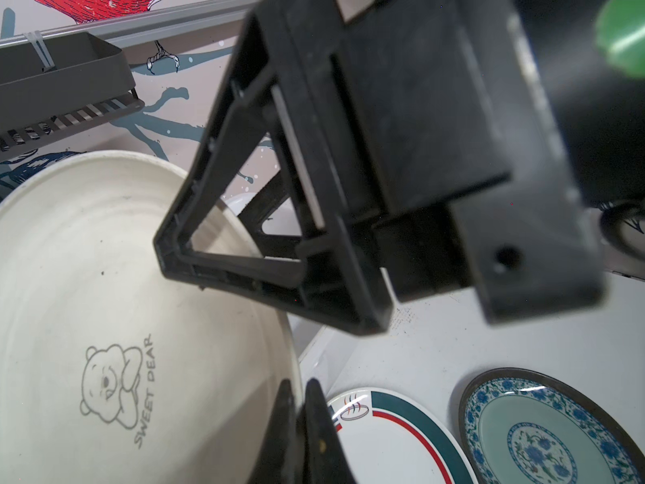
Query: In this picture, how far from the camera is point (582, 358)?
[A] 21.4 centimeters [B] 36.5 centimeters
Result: B
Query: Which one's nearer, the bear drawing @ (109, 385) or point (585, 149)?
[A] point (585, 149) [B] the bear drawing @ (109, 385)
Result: A
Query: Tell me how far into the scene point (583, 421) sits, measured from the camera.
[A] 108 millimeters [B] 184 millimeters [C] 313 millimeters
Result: C
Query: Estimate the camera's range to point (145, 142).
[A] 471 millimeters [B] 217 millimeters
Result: A
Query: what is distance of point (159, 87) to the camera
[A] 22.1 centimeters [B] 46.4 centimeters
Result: B
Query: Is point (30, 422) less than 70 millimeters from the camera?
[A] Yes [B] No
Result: B
